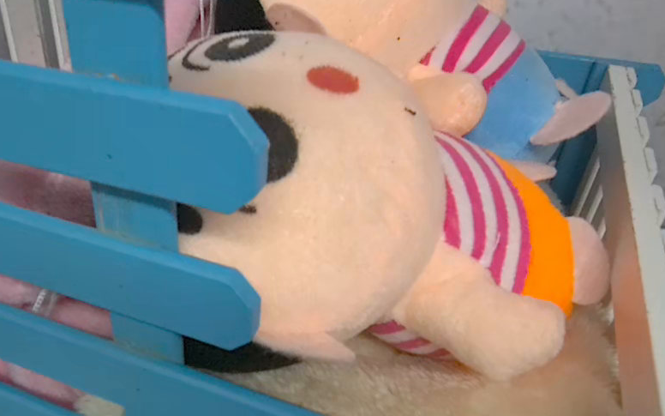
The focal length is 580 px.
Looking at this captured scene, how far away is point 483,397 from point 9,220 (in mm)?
156

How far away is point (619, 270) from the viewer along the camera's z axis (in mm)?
226

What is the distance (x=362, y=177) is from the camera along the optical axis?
0.529 feet

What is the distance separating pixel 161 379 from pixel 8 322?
5.4 cm

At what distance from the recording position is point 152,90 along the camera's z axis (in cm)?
11.2

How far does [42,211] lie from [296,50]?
8.5 centimetres

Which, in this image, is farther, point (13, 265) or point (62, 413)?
point (62, 413)

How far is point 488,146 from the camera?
0.903 ft

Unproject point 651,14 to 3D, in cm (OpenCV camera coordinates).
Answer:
(18.7, -10.4, 41.7)

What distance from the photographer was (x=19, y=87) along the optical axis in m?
0.118

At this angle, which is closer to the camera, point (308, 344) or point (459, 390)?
point (308, 344)

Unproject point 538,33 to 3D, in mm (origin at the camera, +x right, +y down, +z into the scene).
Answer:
(127, -101, 428)

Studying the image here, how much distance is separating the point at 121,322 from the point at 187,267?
0.115ft

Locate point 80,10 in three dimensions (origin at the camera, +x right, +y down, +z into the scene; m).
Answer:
(-0.048, -0.035, 0.109)

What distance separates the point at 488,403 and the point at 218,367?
93 millimetres

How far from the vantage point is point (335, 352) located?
15.4 cm

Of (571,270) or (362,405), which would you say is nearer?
(362,405)

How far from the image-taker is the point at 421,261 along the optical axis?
0.182 meters

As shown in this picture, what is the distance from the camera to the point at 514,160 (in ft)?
0.900

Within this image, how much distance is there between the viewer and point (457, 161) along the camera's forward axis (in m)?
0.220

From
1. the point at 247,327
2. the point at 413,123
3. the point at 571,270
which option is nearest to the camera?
the point at 247,327

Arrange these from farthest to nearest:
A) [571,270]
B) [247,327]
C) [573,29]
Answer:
[573,29]
[571,270]
[247,327]

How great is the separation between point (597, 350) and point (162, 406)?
0.154 metres
